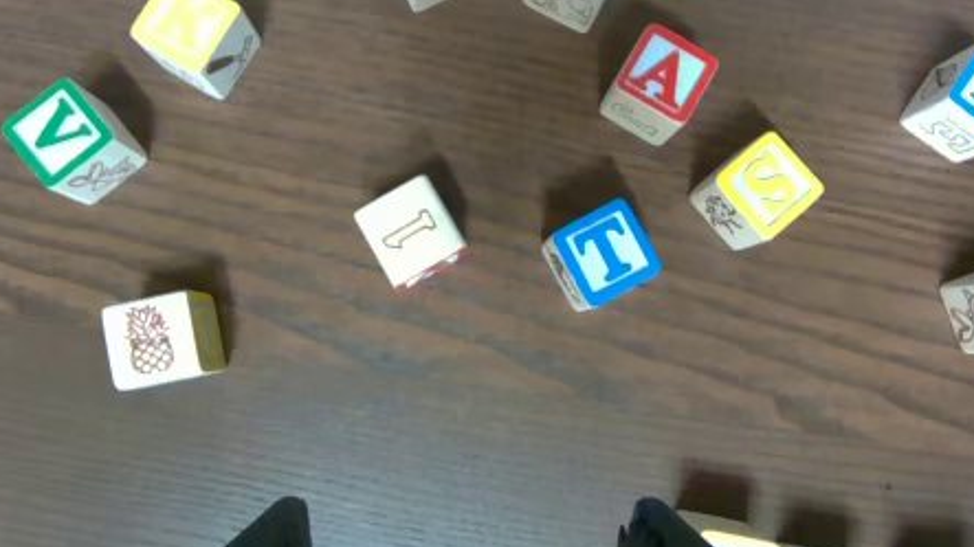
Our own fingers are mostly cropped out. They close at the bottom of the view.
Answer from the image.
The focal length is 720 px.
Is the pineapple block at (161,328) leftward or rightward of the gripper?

left

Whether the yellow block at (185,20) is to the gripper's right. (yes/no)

No.

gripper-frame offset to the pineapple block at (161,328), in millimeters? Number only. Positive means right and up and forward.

(-104, -49, 145)

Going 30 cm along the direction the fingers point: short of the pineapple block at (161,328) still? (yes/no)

No.

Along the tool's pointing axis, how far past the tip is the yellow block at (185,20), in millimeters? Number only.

202

